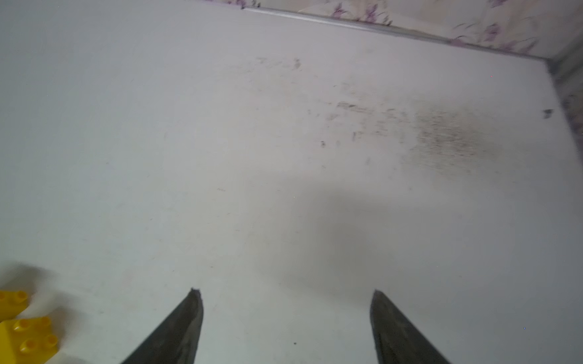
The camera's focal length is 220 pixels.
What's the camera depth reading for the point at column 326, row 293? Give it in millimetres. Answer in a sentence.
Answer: It's about 205 millimeters away.
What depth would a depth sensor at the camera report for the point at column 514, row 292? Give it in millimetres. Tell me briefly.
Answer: Somewhere near 214 millimeters.
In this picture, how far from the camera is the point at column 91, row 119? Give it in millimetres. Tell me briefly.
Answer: Approximately 264 millimeters.
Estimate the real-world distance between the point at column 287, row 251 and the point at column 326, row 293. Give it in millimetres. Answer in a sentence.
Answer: That's roughly 48 millimeters.
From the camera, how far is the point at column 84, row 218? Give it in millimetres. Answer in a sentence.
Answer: It's about 217 millimeters away.
